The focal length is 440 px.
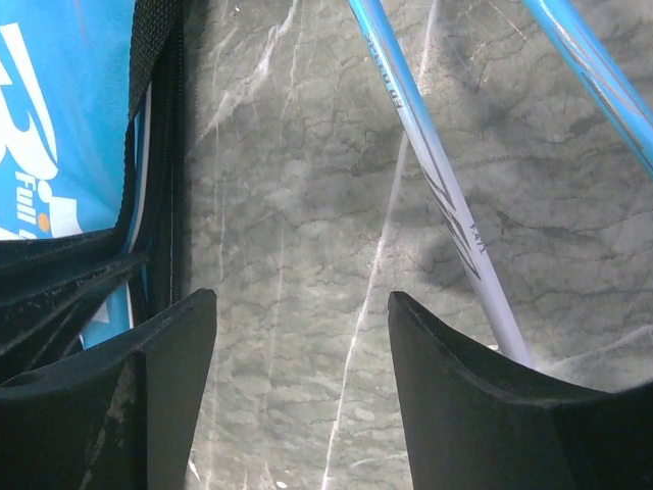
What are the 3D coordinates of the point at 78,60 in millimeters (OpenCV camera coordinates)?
(-113, -84, 197)

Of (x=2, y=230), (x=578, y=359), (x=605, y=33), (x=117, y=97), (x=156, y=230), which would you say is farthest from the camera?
(x=2, y=230)

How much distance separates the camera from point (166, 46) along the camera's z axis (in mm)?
168

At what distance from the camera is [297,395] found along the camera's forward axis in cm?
22.2

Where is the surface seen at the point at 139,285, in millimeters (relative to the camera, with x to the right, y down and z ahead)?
(-95, 20, 221)

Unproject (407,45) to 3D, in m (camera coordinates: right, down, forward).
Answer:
(0.024, -0.059, 0.132)

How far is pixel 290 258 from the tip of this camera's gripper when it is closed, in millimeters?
41

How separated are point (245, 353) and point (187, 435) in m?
0.11

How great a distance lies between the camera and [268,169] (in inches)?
6.95

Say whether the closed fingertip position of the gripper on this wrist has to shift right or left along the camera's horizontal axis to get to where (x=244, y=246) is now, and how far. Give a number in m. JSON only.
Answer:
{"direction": "left", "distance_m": 0.028}

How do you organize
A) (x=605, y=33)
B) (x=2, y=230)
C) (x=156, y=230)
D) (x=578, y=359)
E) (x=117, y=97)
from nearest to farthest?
(x=605, y=33) → (x=578, y=359) → (x=117, y=97) → (x=156, y=230) → (x=2, y=230)

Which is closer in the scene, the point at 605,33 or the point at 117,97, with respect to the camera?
the point at 605,33

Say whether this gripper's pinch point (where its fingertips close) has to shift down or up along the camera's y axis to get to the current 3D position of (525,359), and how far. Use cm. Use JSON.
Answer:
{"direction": "down", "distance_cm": 2.0}

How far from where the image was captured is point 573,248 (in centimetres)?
13.0

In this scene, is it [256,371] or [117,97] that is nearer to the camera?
[117,97]

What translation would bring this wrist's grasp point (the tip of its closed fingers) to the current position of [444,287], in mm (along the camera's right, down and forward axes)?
(50, -3, 7)

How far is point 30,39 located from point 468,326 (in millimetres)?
234

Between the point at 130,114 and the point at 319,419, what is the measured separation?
0.17m

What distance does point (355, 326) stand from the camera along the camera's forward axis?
184mm

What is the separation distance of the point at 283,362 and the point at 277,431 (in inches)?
2.02

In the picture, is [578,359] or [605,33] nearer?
[605,33]

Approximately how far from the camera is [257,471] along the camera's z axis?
0.27 metres

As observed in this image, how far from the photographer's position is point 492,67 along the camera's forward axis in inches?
4.84

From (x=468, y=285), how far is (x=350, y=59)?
0.08 meters

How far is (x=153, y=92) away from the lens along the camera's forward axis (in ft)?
0.58

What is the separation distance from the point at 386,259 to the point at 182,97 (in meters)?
0.11

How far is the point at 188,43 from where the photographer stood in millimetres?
173
